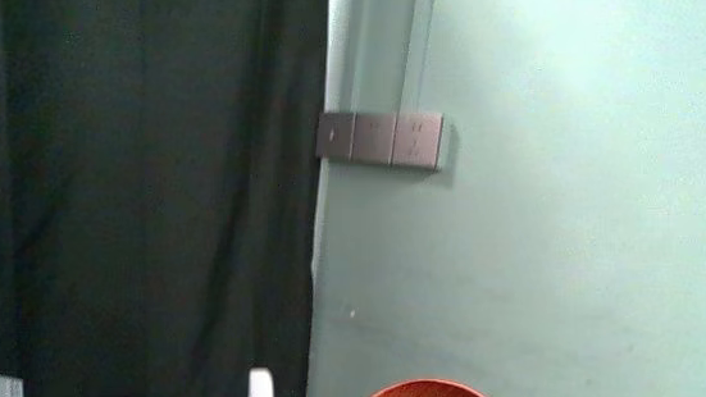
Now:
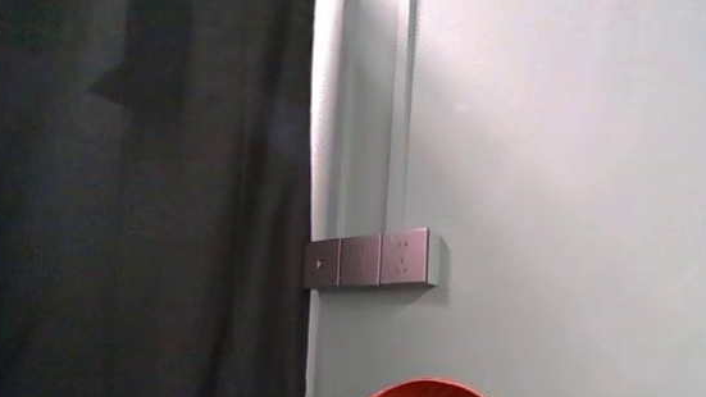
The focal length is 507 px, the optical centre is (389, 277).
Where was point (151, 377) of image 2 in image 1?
[178, 230]
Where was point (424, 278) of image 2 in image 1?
[434, 163]
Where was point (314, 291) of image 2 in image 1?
[325, 159]
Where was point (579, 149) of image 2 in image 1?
[598, 56]
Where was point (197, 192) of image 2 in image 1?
[218, 51]
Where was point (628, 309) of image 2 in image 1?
[610, 213]
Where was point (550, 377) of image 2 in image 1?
[533, 262]
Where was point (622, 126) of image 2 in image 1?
[642, 39]
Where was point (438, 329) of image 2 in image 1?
[440, 210]
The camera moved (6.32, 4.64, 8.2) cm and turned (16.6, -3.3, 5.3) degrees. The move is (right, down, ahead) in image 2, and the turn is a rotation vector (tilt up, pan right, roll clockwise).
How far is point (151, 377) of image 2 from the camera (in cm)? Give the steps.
Match in image 1: (178, 230)
Lens distortion: small
Corrected for the turn = (178, 230) rotated by (-16.6, 3.3, -5.3) degrees = (211, 396)
Parallax in x = 211 − 151 = 60 px
Pixels from centre = 211 − 389 = -178 px
Depth = (focal length × move right − pixels from centre × move ahead) / parallax = (507 × 6.32 − (-178) × 8.2) / 60 = (3204.24 − (-1459.6)) / 60 = 4663.84 / 60 = 77.7 cm
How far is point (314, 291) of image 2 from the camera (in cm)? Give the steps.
Match in image 1: (325, 159)
Lens distortion: small
Corrected for the turn = (325, 159) rotated by (-16.6, 3.3, -5.3) degrees = (352, 313)
Parallax in x = 352 − 314 = 38 px
Pixels from centre = 352 − 389 = -37 px
Depth = (focal length × move right − pixels from centre × move ahead) / parallax = (507 × 6.32 − (-37) × 8.2) / 38 = (3204.24 − (-303.4)) / 38 = 3507.64 / 38 = 92.3 cm
